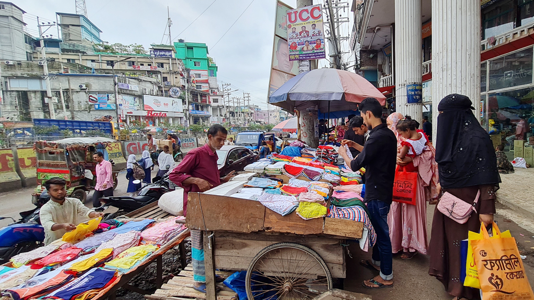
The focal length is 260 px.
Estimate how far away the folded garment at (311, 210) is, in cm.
229.0
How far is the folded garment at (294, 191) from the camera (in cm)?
299.0
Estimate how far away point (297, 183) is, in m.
3.496
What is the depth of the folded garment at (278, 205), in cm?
241.4
